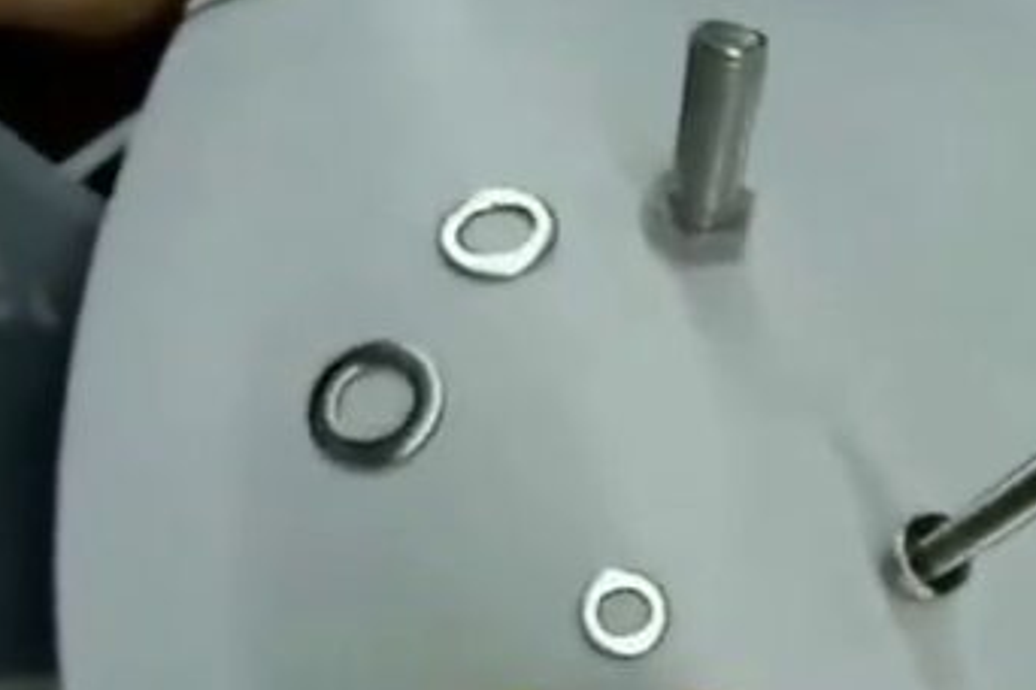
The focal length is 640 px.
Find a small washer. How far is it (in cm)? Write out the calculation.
Location: (628, 646)
Edge pixels: (624, 570), (624, 658)
Apparent size = 658 - 570 = 88 px
True size ≈ 1.9 cm
Distance from the camera = focal length · true size / apparent size = 640 · 1.9 / 88 = 13.8 cm
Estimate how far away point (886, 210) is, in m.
0.19
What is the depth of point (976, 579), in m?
0.13
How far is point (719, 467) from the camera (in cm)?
15.0
